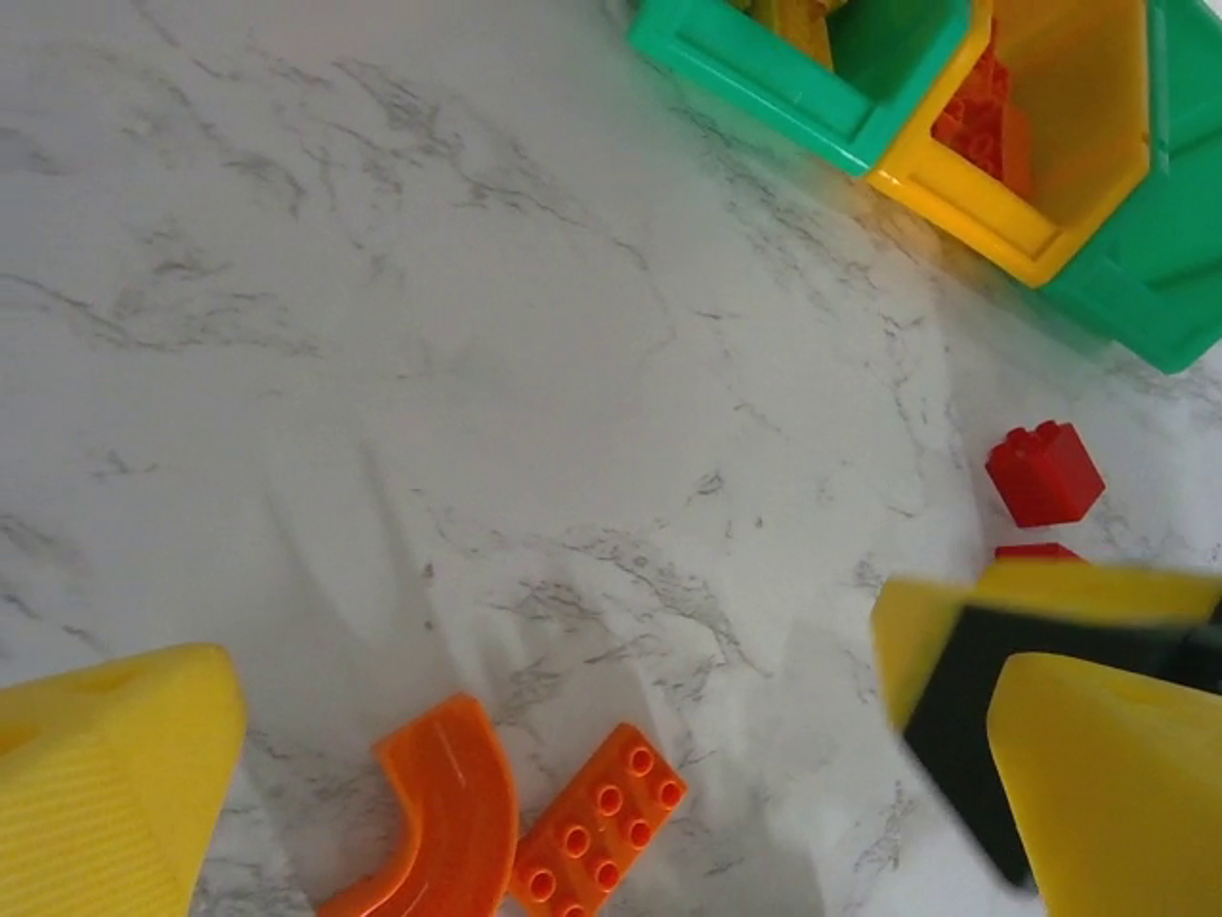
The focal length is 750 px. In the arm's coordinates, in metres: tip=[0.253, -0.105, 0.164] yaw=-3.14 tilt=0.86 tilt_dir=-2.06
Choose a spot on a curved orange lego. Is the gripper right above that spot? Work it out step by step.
Curved orange lego: at (443, 763)
Going straight down, the gripper lands at: (373, 643)
Error right in the picture ≈ 0.020 m
Error up in the picture ≈ -0.034 m
Picture right, in the arm's axes = (cos(yaw), sin(yaw)) = (cos(-3.14), sin(-3.14)) = (-1.000, -0.002)
Picture up, in the arm's axes = (-sin(yaw), cos(yaw)) = (0.002, -1.000)
Move = error right * picture right + error up * picture up = 0.020 * (-1.000, -0.002) + (-0.034) * (0.002, -1.000) = (-0.020, 0.034) m
New position = tip + move = (0.253, -0.105) + (-0.020, 0.034) = (0.233, -0.071) m
Distance to move = sqrt((-0.020)^2 + 0.034^2) = 0.039 m
Lined up (within 0.02 m)? 0.039 >= 0.02, so no
